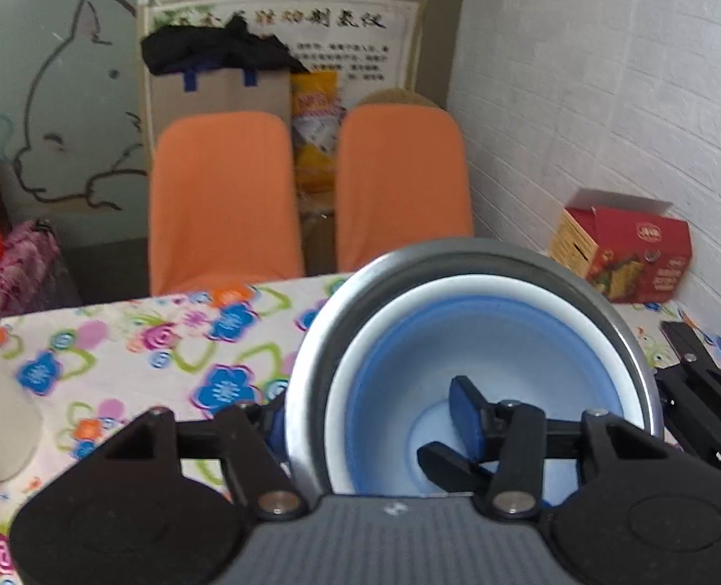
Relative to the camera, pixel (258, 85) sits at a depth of 101.4 cm.
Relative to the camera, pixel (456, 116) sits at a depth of 130.3 cm.
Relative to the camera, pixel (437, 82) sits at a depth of 129.5 cm.
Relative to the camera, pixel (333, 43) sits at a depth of 113.2 cm.
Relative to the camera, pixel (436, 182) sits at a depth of 101.0 cm.
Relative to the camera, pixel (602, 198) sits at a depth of 54.2 cm.
